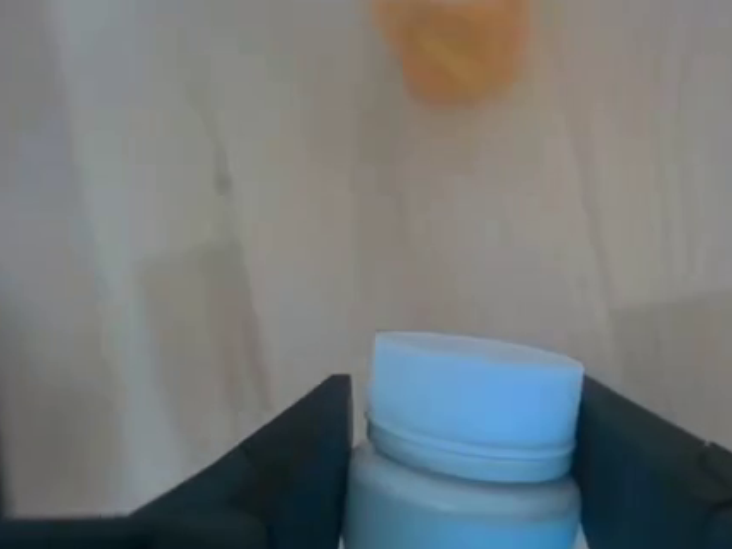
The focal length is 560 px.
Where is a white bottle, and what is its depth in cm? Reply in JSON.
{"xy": [462, 503], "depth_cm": 8.0}
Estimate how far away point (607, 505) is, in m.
0.08
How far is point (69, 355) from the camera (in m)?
0.17
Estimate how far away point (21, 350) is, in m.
0.17
